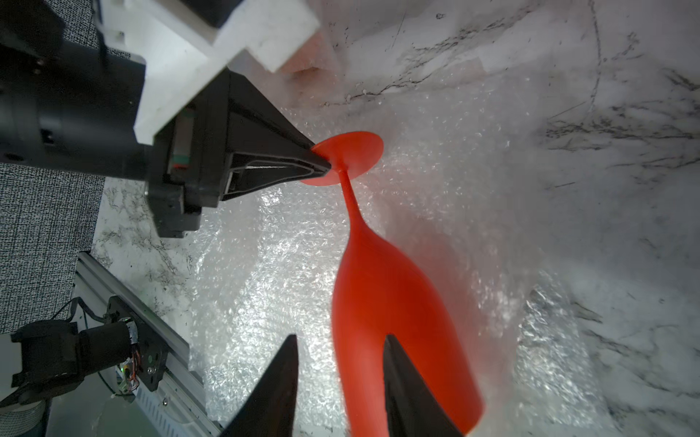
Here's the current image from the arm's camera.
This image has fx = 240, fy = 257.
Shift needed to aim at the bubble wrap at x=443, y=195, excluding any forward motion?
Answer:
9 cm to the right, then 1 cm up
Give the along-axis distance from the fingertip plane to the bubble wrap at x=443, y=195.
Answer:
13 cm
